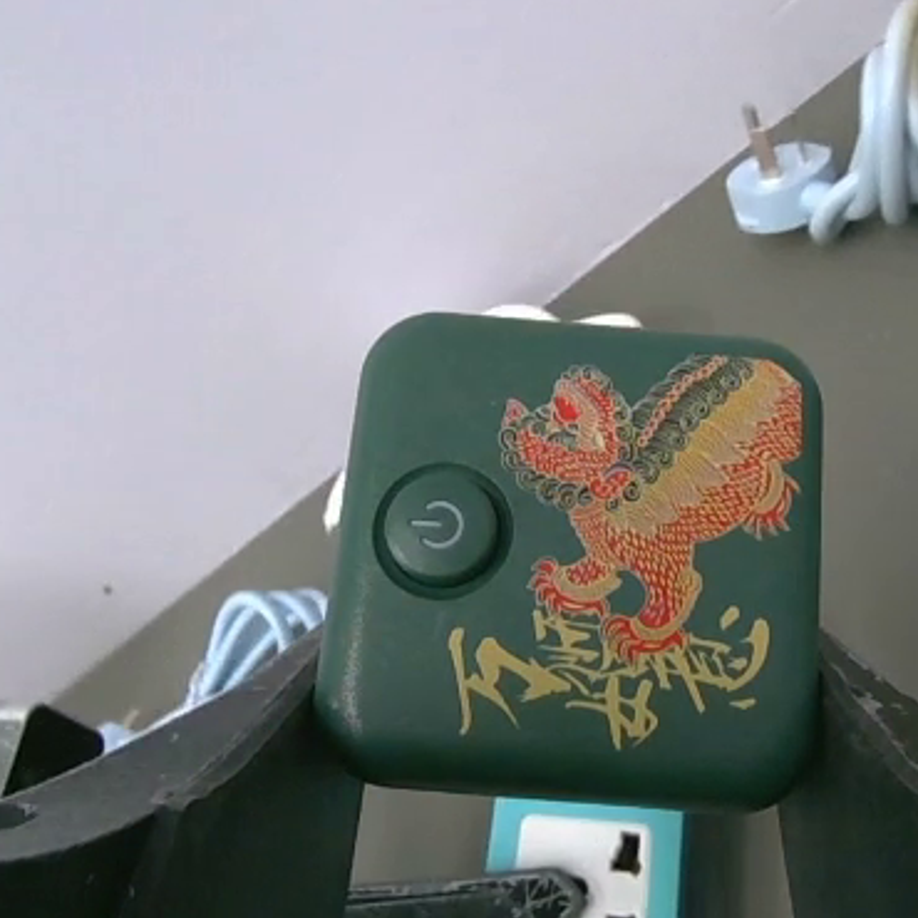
1. Tell me how wide the dark green adapter is. In centimetres, please. Round it.
5 centimetres.
2. What's the camera depth reading for the dark green adapter? In centimetres, please. Round it.
11 centimetres.
